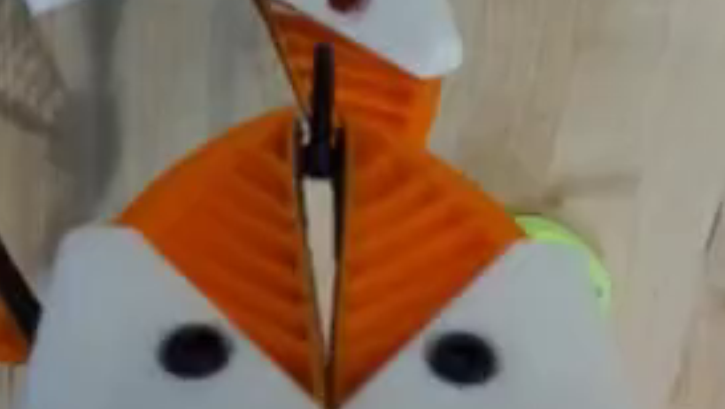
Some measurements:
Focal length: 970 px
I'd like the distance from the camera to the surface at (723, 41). roughly 0.436 meters
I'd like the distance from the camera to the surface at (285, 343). roughly 0.150 meters
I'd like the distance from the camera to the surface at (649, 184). roughly 0.465 meters
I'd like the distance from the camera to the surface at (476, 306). roughly 0.153 meters
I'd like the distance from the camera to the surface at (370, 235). roughly 0.168 meters
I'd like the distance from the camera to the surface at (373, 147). roughly 0.183 meters
